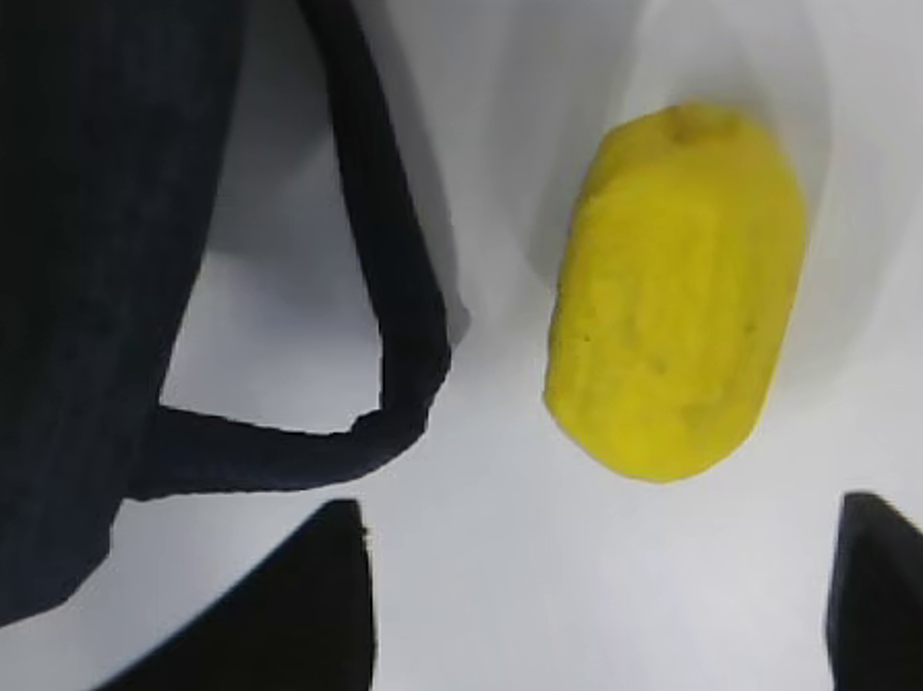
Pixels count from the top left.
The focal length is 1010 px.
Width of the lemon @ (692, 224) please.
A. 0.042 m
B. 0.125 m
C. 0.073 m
A.
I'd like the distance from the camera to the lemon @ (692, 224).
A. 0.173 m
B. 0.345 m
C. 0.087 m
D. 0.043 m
A.
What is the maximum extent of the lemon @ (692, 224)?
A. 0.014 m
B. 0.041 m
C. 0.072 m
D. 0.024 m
C.
